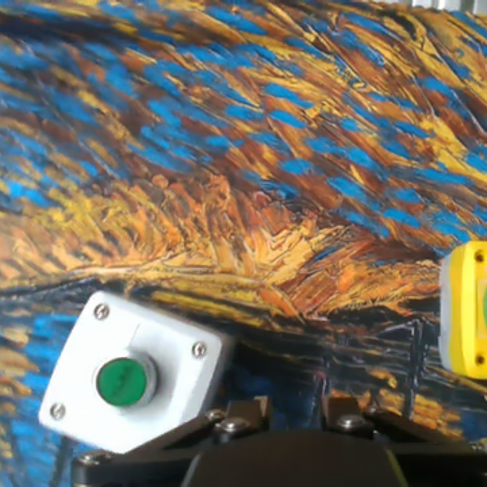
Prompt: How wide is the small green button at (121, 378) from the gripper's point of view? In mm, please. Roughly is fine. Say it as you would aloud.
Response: Twenty-three millimetres.

